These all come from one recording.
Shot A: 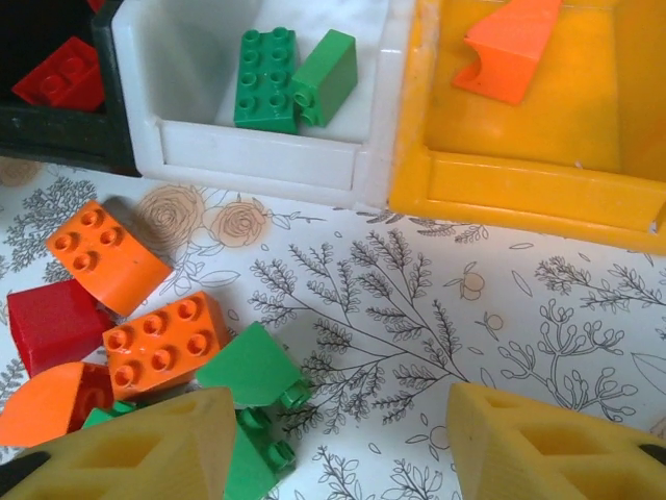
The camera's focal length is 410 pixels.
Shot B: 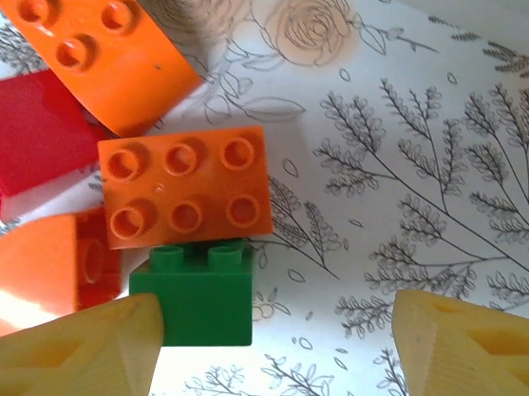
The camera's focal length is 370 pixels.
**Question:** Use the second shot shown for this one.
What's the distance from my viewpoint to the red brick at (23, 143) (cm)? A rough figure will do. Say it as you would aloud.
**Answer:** Ten centimetres

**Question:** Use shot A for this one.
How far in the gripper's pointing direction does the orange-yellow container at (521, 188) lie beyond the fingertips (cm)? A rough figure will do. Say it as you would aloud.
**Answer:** Nine centimetres

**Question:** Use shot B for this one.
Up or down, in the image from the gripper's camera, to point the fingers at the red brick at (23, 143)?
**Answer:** Up

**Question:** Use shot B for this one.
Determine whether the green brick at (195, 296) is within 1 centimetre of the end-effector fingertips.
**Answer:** No

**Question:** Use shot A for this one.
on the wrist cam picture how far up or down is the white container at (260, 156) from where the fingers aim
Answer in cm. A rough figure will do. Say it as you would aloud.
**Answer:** Three centimetres up

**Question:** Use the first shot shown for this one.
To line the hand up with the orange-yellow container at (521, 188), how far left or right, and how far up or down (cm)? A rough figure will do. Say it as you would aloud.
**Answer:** Seven centimetres right, three centimetres up

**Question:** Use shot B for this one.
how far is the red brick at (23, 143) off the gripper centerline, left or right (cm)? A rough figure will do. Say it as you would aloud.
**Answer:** Seven centimetres left

